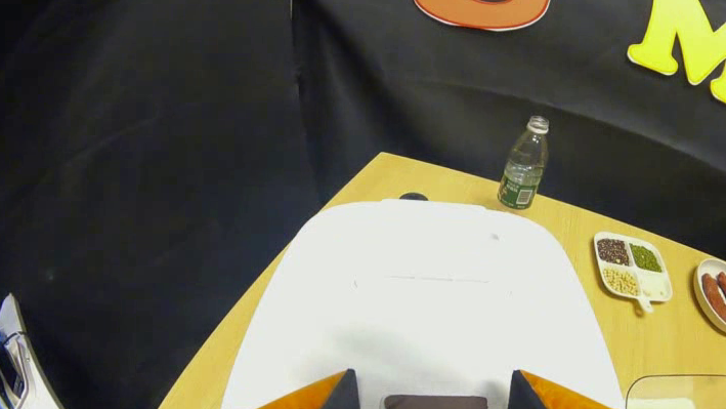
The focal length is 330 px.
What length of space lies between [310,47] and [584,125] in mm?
603

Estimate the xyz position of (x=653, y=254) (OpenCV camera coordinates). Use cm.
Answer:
(48.5, 8.2, 38.6)

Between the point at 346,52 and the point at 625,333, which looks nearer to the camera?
the point at 625,333

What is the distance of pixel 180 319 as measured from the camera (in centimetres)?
67.4

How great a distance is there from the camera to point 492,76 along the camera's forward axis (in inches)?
21.30

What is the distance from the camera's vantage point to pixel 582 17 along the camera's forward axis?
399mm

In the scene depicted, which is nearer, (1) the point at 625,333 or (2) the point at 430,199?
(1) the point at 625,333

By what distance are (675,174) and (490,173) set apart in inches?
16.12

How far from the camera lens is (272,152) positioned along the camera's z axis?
28.85 inches

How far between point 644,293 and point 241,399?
51.1 cm

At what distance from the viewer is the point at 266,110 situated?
674 mm

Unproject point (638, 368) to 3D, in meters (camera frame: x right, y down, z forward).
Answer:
(0.325, 0.223, 0.243)

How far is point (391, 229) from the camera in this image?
254mm

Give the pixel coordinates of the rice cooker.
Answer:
(416,314)

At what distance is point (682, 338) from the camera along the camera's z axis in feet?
0.836

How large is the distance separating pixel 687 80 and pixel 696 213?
34.9 cm

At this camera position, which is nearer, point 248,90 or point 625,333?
point 625,333

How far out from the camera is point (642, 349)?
0.264 metres
